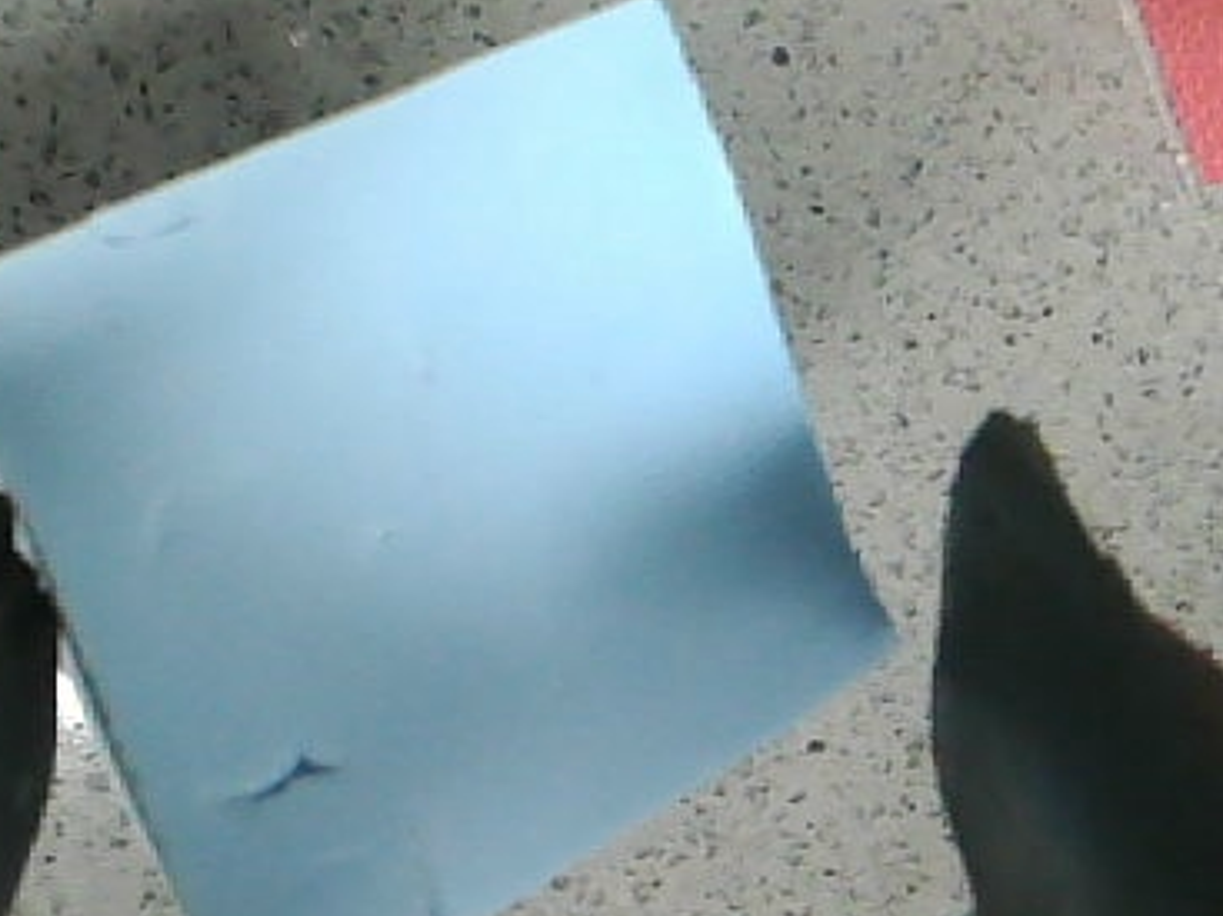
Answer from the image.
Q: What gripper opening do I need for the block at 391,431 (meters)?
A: ~0.058 m
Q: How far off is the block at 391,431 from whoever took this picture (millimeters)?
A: ~121 mm
